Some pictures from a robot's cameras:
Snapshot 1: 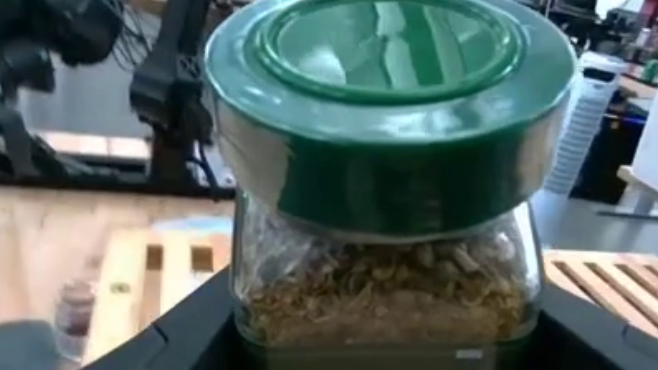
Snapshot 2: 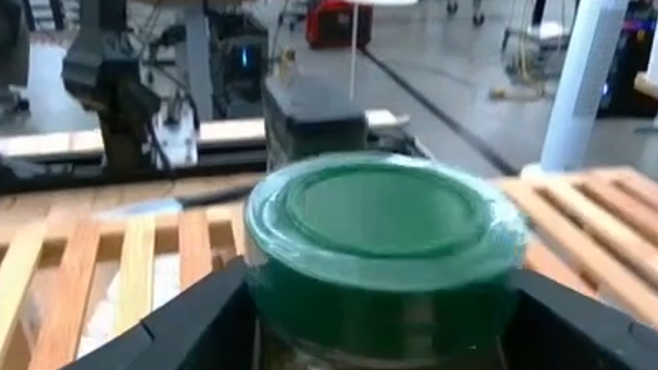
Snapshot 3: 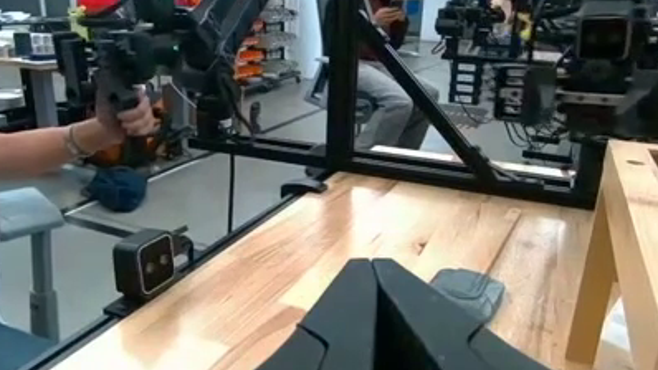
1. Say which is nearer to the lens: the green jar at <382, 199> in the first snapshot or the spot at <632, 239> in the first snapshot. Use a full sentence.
When the green jar at <382, 199> in the first snapshot and the spot at <632, 239> in the first snapshot are compared by distance to the camera, the closer is the green jar at <382, 199> in the first snapshot.
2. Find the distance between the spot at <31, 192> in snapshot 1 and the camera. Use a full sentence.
The distance from the camera to the spot at <31, 192> in snapshot 1 is 65.8 centimeters.
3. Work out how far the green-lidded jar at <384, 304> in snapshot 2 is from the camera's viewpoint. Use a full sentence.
The green-lidded jar at <384, 304> in snapshot 2 has a depth from the camera of 7.5 centimeters.
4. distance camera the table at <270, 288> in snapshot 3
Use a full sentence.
In camera coordinates, the table at <270, 288> in snapshot 3 has a depth of 48.7 centimeters.
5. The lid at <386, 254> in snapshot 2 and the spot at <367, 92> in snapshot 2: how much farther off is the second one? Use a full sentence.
Compared with the lid at <386, 254> in snapshot 2, the spot at <367, 92> in snapshot 2 is farther from the lens by 354.3 centimeters.
